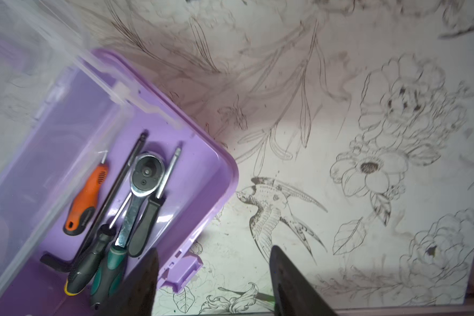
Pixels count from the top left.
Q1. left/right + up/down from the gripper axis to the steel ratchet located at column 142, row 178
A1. The gripper should go 3.2 in left and 1.0 in down.

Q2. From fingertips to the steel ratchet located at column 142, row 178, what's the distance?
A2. Distance from the fingertips to the steel ratchet located at column 142, row 178: 5.5 in.

